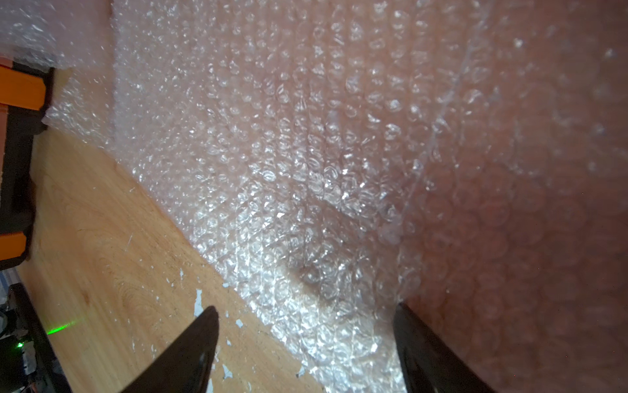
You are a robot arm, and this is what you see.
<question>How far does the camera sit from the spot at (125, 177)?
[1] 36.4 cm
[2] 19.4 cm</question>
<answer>[2] 19.4 cm</answer>
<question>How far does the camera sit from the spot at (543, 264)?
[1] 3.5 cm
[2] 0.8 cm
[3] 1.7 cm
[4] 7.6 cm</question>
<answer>[4] 7.6 cm</answer>
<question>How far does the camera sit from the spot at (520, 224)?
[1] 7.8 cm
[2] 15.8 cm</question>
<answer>[1] 7.8 cm</answer>
